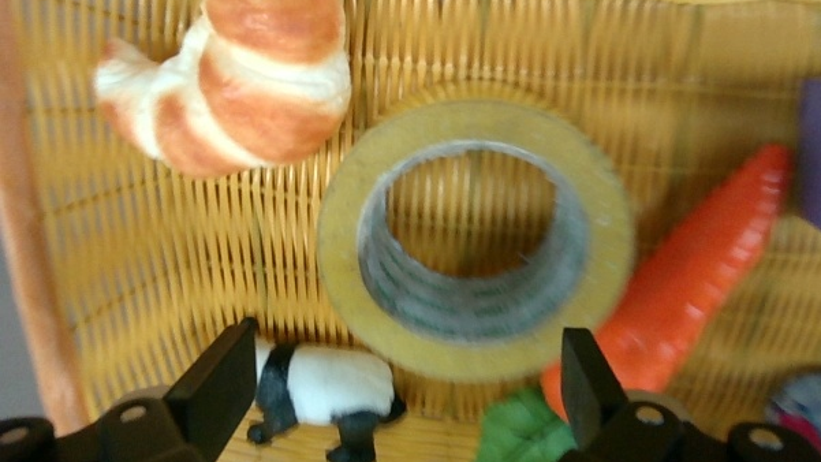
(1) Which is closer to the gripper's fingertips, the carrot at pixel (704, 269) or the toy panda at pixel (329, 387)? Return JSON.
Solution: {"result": "toy panda"}
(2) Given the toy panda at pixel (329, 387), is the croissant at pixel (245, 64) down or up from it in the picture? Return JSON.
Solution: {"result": "up"}
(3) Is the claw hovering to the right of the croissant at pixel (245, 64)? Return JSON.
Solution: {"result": true}
